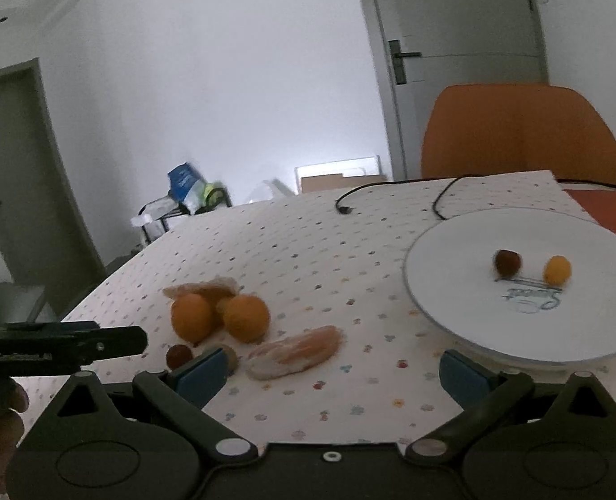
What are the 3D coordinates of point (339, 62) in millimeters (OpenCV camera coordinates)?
(141, -948, 1496)

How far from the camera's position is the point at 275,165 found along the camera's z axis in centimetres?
185.8

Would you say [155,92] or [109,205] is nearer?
[155,92]

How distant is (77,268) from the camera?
223.9 cm

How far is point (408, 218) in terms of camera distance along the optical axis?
0.402 metres

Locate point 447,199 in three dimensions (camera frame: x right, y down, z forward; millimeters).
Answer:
(189, -71, 427)

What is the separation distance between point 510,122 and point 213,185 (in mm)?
1675

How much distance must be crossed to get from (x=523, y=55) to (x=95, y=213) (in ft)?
10.407

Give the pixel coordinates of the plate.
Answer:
(457,329)

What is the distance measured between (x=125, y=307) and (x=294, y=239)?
0.234 metres

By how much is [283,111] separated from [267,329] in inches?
64.93

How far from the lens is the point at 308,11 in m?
1.398

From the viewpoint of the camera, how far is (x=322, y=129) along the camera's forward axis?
1687 millimetres

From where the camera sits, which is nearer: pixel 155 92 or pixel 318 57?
pixel 318 57

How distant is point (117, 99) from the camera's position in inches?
75.04

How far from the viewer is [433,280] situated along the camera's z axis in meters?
0.238

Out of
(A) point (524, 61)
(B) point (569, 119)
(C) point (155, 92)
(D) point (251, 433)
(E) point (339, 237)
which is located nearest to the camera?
(D) point (251, 433)

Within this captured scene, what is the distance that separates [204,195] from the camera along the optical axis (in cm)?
190.3
